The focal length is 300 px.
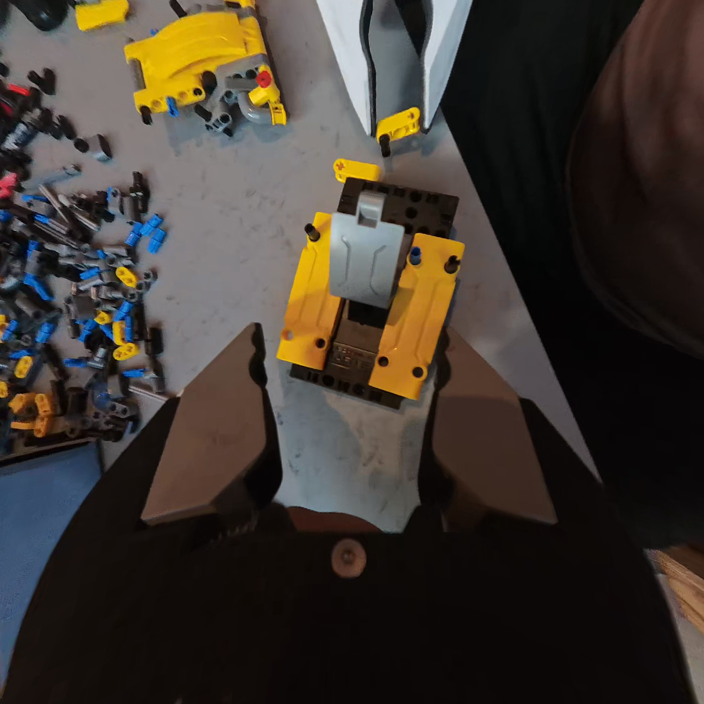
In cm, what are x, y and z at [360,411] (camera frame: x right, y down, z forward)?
(0.5, 3.4, 16.6)

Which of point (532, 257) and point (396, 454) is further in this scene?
point (532, 257)

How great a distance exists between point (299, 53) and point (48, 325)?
23.4cm

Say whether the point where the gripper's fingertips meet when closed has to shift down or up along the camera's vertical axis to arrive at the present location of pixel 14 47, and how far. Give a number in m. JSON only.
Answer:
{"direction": "up", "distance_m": 0.204}

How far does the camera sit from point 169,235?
0.618 ft

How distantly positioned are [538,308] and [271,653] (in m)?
0.300

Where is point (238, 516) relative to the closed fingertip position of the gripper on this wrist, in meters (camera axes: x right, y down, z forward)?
(-0.025, 0.052, -0.086)

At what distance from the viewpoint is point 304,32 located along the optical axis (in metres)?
0.181

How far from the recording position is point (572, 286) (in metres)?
0.258

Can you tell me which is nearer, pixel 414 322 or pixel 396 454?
pixel 414 322

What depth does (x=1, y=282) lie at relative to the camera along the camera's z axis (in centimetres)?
19.6

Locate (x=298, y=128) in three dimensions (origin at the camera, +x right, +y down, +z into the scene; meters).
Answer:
(-0.032, -0.135, 0.179)

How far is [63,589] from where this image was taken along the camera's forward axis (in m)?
0.049

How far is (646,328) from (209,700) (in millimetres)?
324

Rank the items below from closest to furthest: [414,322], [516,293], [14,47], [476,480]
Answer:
[476,480]
[414,322]
[516,293]
[14,47]

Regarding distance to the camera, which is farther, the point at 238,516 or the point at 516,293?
the point at 516,293

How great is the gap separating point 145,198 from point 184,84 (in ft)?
0.225

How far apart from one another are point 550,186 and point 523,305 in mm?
173

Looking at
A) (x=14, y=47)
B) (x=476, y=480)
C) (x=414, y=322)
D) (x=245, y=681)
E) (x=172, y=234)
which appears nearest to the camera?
(x=245, y=681)

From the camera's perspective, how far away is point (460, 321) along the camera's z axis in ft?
0.526

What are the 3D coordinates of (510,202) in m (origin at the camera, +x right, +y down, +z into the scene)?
(0.145, -0.137, 0.271)

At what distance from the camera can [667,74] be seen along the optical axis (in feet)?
0.573

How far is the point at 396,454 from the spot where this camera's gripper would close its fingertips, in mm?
76

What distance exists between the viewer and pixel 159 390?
17.8 centimetres

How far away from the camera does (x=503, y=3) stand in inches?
9.21

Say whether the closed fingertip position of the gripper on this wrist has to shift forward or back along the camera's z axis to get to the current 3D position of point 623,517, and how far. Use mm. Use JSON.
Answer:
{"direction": "forward", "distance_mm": 90}

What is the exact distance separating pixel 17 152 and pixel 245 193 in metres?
0.166
